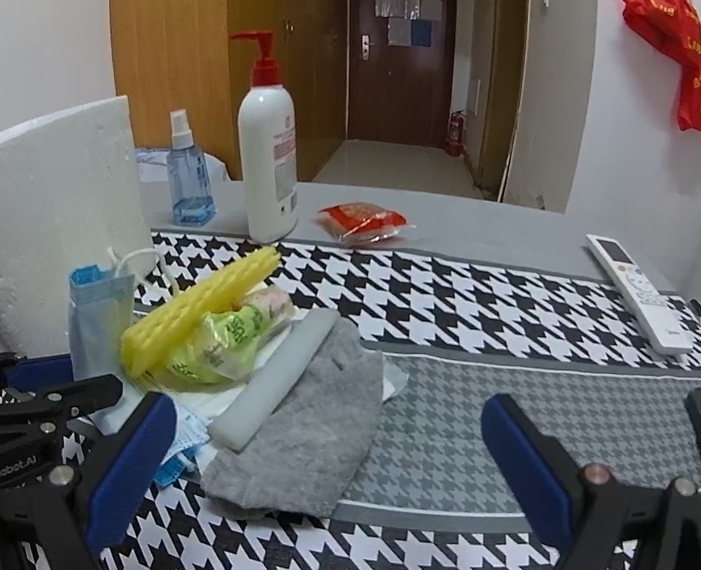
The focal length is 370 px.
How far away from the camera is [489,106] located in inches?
91.30

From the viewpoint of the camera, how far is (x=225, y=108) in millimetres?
1255

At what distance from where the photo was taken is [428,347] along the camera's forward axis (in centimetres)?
24.3

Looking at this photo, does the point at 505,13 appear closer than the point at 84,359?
No

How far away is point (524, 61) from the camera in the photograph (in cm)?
150.8

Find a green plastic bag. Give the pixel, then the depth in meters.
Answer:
[219, 343], 0.190 meters

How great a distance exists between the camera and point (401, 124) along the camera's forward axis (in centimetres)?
350.0

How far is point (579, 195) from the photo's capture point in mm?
1103

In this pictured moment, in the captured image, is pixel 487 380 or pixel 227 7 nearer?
pixel 487 380

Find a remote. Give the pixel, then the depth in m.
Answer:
(641, 294), 0.271 m

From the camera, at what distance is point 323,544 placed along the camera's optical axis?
136 millimetres

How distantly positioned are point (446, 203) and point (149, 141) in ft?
4.781

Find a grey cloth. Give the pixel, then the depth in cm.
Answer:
(316, 440), 16.5 cm

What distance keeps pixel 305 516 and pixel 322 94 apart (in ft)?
9.385

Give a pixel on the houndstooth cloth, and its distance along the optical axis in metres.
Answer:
(448, 301), 0.286 metres

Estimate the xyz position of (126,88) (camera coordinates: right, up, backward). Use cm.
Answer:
(-95.4, 86.3, -122.5)

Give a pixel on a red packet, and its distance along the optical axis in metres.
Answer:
[363, 222], 0.339 metres

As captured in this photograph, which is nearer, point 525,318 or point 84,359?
point 84,359

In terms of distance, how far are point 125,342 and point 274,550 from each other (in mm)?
135

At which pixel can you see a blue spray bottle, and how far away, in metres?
(191,174), 0.358 metres

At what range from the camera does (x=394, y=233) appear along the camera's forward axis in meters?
0.345

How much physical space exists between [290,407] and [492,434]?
11.1 cm

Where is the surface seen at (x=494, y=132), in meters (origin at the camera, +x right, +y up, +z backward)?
(1.064, 1.107, -2.410)
